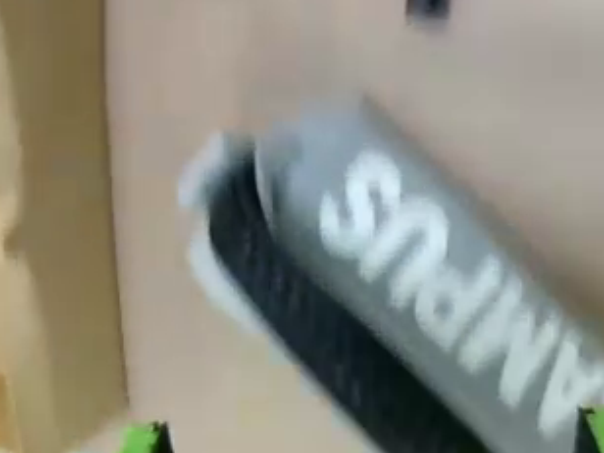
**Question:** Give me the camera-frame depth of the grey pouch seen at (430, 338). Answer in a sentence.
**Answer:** The grey pouch seen at (430, 338) sits 10.1 inches from the camera.

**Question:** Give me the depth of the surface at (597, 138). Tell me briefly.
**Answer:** The surface at (597, 138) sits 10.2 inches from the camera.

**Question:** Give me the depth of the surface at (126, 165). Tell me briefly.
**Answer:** The surface at (126, 165) sits 13.6 inches from the camera.

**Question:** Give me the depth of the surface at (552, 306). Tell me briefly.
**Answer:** The surface at (552, 306) sits 10.5 inches from the camera.

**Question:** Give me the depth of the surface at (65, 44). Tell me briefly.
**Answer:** The surface at (65, 44) sits 12.0 inches from the camera.

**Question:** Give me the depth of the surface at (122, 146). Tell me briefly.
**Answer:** The surface at (122, 146) sits 13.5 inches from the camera.

